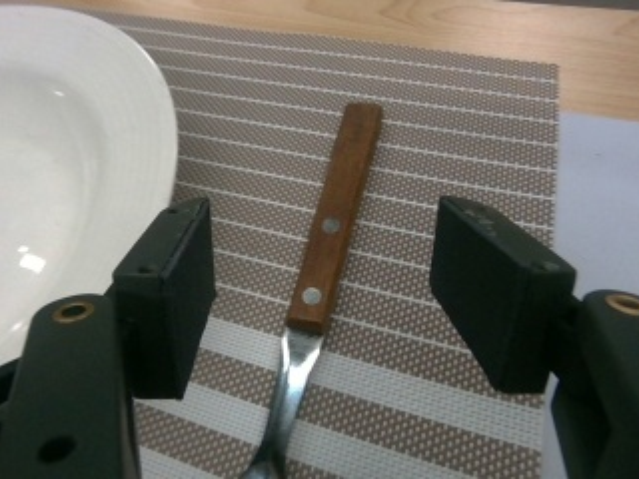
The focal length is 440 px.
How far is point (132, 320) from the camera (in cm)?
7.6
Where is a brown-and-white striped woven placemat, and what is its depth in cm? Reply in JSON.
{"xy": [406, 418], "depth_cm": 13.1}
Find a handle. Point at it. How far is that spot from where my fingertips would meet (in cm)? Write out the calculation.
Where the fingertips would meet: pixel (327, 264), depth ≈ 11.2 cm
Handle: pixel (316, 292), depth ≈ 14.4 cm
Ahead = object depth − fingertip depth = 14.4 − 11.2 = 3.2 cm
Right of the fingertips ≈ -0.1 cm
Down from the fingertips ≈ 1.1 cm
Straight-line distance = √(ahead² + right² + down²) = √(3.2² + (-0.1)² + 1.1²) = 3.4 cm
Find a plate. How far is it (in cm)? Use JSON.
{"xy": [24, 116], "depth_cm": 19.2}
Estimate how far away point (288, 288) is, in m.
0.16
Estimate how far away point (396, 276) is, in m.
0.15
